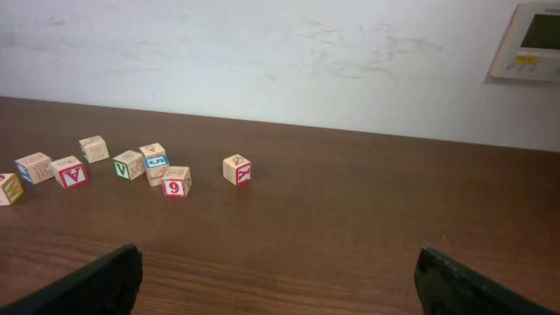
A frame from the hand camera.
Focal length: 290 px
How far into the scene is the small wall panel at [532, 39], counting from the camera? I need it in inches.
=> Somewhere near 19.5 inches.
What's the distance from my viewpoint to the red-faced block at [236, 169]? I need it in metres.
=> Close to 0.406 metres.
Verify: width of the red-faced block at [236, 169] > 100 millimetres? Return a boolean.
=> false
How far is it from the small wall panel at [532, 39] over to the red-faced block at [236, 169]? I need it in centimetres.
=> Roughly 56.1 centimetres in a straight line.
